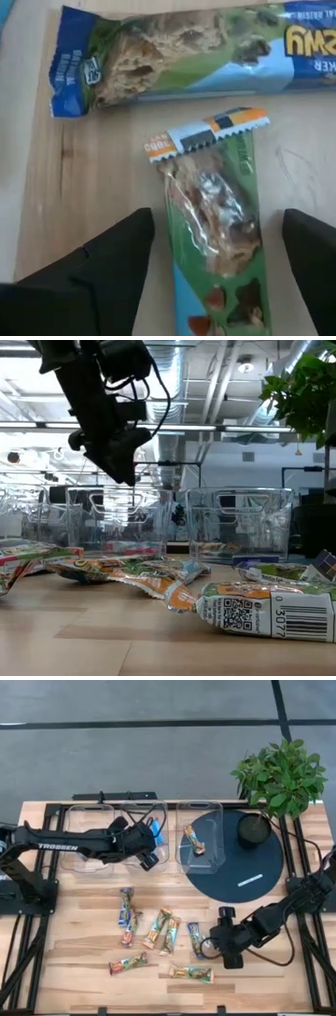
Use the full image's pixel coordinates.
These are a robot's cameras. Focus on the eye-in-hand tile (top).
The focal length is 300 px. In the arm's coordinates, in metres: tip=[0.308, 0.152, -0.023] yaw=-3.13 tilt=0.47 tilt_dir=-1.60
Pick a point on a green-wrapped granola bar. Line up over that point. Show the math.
Green-wrapped granola bar: pixel (215, 220)
Going straight down, the gripper lands at: (218, 222)
Error right in the picture ≈ -0.002 m
Error up in the picture ≈ 0.001 m
Picture right, in the arm's axes = (cos(yaw), sin(yaw)) = (cos(-3.13), sin(-3.13)) = (-1.000, -0.012)
Picture up, in the arm's axes = (-sin(yaw), cos(yaw)) = (0.012, -1.000)
Move = error right * picture right + error up * picture up = -0.002 * (-1.000, -0.012) + 0.001 * (0.012, -1.000) = (0.002, -0.001) m
Goal = tip + move = (0.308, 0.152) + (0.002, -0.001) = (0.310, 0.151) m
Length of the move = sqrt(0.002^2 + (-0.001)^2) = 0.002 m
Already lined up (within 0.02 m)? 0.002 < 0.02, so yes
